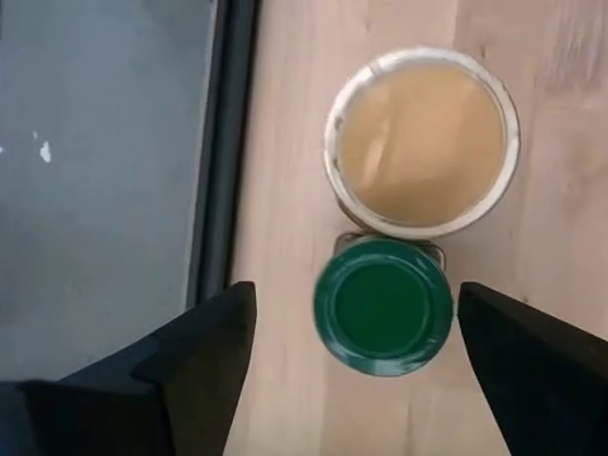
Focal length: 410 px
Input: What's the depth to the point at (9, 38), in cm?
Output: The point at (9, 38) sits about 27.4 centimeters away.
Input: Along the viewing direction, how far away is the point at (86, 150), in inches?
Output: Somewhere near 10.4 inches.
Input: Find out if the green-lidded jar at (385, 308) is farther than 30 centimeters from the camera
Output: No
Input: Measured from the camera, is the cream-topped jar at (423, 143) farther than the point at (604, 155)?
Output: No
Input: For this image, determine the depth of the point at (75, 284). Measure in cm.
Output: 27.0 centimeters or so.
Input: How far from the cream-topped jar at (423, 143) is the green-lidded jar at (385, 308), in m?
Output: I'd say 0.051 meters.
